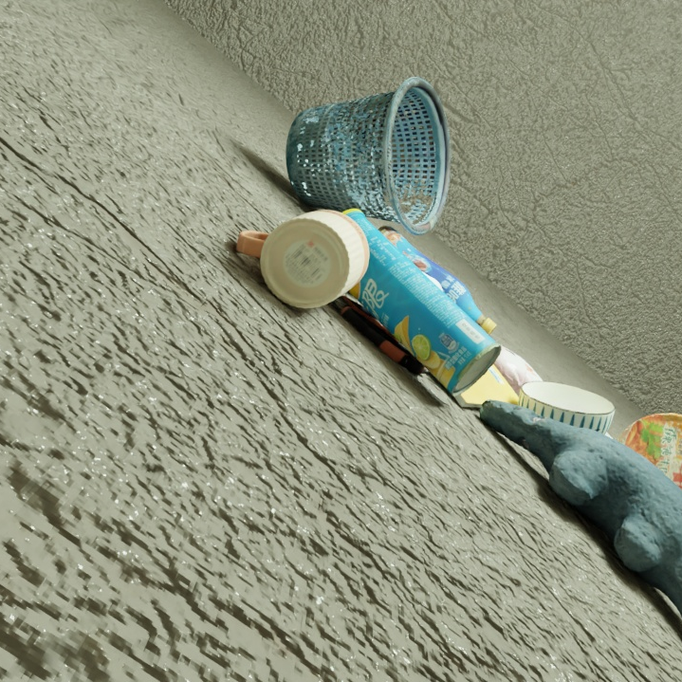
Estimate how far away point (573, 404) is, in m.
1.026
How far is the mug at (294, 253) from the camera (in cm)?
78.6
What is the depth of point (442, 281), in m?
1.220
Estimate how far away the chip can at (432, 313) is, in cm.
87.8
